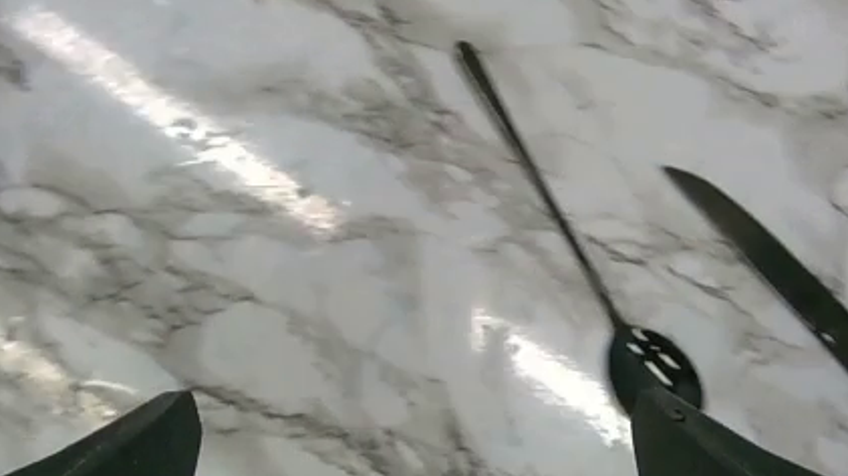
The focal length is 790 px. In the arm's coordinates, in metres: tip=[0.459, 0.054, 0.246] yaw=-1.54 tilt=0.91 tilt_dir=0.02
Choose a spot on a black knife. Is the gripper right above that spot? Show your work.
Black knife: at (812, 301)
Where the gripper would land: (424, 364)
Gap right in the picture ≈ 0.187 m
Gap up in the picture ≈ 0.028 m
Picture right, in the arm's axes = (cos(yaw), sin(yaw)) = (cos(-1.54), sin(-1.54)) = (0.031, -1.000)
Picture up, in the arm's axes = (-sin(yaw), cos(yaw)) = (1.000, 0.031)
Move = gap right × picture right + gap up × picture up = 0.187 × (0.031, -1.000) + 0.028 × (1.000, 0.031) = (0.034, -0.186) m
Goal = tip + move = (0.459, 0.054) + (0.034, -0.186) = (0.493, -0.132) m
Distance to move = √(0.034² + (-0.186)²) = 0.189 m
Lined up (within 0.02 m)? 0.189 ≥ 0.02, so no
